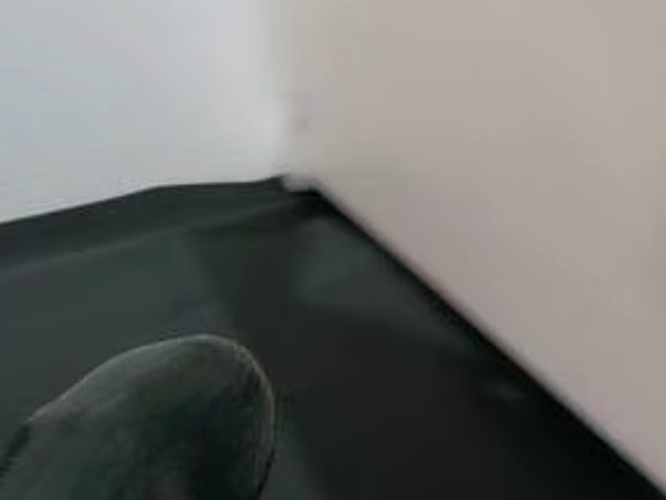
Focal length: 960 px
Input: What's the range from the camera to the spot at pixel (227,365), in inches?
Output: 3.7
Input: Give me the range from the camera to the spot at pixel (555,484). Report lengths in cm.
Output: 33.7
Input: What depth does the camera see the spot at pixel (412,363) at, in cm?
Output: 43.7
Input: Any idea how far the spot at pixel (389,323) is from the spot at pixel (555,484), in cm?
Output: 16.0
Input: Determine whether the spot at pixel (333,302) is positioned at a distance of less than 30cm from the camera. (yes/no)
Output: No.
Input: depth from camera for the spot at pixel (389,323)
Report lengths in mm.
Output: 480
